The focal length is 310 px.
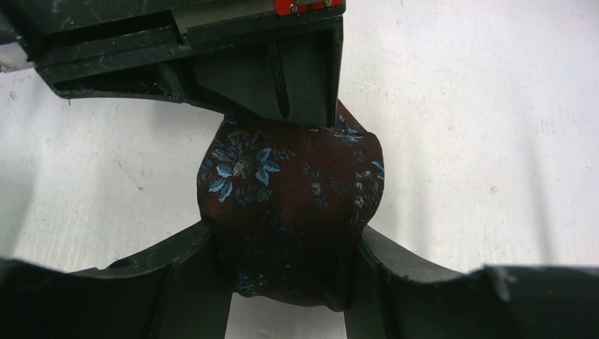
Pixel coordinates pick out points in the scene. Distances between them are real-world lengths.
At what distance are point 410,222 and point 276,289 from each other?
9.0 cm

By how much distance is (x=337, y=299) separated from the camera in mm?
112

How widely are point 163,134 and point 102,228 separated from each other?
0.191ft

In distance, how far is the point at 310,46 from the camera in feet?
0.367

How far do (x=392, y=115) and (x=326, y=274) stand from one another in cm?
11.0

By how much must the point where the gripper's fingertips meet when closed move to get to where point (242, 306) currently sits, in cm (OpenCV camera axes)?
(-2.3, 5.0, 0.4)

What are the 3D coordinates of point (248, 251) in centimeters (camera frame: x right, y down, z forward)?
(-1.7, 2.7, 10.6)

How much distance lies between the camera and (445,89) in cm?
18.6

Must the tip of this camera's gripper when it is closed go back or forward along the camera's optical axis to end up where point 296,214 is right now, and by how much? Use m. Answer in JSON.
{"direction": "back", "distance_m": 0.048}

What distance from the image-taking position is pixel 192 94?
0.117 metres

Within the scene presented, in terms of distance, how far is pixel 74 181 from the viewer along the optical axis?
0.162 m

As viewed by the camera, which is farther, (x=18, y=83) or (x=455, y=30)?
(x=455, y=30)

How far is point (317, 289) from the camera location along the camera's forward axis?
0.111 metres

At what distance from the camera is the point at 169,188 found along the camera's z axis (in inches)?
6.44

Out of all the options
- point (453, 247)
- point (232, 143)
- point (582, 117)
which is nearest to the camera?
point (232, 143)

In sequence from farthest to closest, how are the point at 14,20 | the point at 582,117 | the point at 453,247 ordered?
1. the point at 582,117
2. the point at 453,247
3. the point at 14,20

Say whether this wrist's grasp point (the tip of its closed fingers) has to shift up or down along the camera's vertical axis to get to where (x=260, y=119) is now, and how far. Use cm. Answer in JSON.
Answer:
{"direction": "up", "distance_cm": 3.9}

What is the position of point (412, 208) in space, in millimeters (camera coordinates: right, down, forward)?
(64, 20, 169)

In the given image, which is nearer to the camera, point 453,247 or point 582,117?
point 453,247

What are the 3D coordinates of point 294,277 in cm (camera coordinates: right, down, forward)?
(-0.1, 3.7, 10.9)

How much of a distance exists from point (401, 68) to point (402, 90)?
1.5 centimetres

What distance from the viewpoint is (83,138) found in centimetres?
16.7

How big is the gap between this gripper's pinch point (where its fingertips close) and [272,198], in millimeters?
47

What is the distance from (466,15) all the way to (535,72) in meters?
0.057

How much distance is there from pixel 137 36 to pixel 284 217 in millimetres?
72

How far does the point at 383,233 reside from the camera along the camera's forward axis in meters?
0.165

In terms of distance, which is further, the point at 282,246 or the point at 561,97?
the point at 561,97
